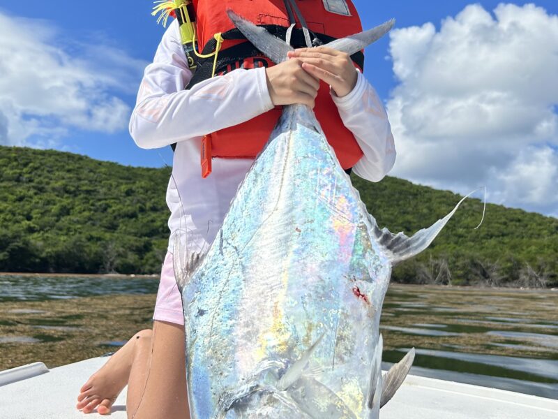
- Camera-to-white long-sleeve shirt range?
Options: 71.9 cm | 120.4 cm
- 120.4 cm
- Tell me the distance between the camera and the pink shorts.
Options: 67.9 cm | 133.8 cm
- 133.8 cm
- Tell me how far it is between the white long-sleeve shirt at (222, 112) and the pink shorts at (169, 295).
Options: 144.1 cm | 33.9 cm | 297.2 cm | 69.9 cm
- 33.9 cm
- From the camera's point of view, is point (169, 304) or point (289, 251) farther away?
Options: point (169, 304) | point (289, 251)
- point (169, 304)
